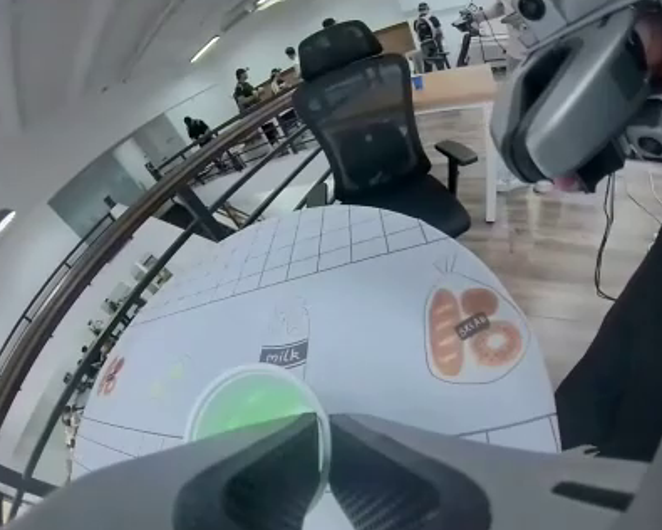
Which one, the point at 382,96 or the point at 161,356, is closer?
the point at 161,356

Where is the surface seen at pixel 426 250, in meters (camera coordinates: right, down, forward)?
(0.158, -0.026, 0.405)

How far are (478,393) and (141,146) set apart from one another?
7002 millimetres

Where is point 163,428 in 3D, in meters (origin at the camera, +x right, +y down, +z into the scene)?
(-0.301, 0.287, 0.338)

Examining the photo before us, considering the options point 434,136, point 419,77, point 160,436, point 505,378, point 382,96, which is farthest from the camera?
point 434,136

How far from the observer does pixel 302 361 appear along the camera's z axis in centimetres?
34.3

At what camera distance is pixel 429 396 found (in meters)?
0.248

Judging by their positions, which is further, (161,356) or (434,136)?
(434,136)

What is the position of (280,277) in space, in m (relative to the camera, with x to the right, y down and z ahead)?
(-0.102, 0.025, 0.501)

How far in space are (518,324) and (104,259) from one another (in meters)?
1.095

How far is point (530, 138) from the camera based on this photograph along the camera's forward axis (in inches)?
3.20

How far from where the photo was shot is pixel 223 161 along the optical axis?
195.54 inches

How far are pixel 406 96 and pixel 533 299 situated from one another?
1043 mm

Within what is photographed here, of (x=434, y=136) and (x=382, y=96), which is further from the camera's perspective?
(x=434, y=136)

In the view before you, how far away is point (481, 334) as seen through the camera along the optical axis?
27.3 cm

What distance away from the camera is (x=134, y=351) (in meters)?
0.535

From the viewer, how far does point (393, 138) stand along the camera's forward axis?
1050mm

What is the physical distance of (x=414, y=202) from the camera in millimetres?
1030

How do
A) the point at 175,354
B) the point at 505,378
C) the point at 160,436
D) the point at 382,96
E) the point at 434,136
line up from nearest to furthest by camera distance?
the point at 505,378
the point at 160,436
the point at 175,354
the point at 382,96
the point at 434,136

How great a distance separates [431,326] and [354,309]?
117 mm

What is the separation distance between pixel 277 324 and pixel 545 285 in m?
1.241

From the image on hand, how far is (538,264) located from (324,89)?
50.78 inches

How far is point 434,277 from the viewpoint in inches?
14.18
